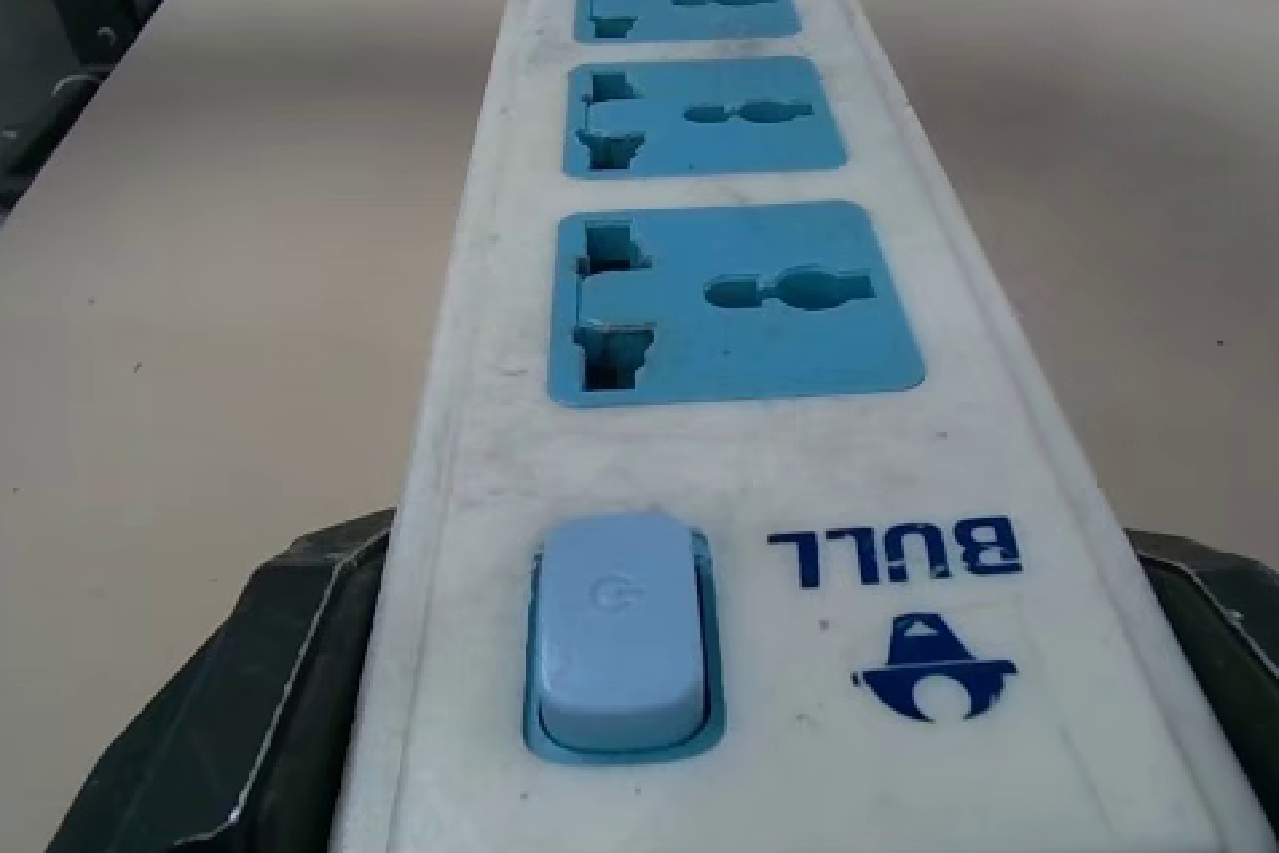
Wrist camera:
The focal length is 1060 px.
(1) How wide is the blue switch, so I know how far to open the claw?
Solution: 1.1 centimeters
(2) How long is the blue switch in actual size?
Solution: 1.6 centimeters
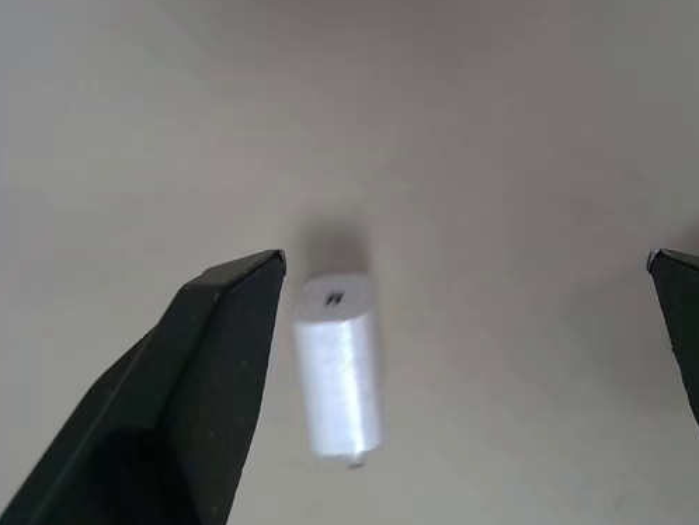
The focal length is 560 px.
(3) How wide is the white charger, so I know how far to open the claw?
1) 12.3 centimeters 2) 7.1 centimeters 3) 4.1 centimeters 4) 2.4 centimeters
Solution: 4
(4) How long is the white charger in actual size?
1) 5.8 centimeters 2) 2.4 centimeters 3) 3.7 centimeters 4) 9.1 centimeters
Solution: 1
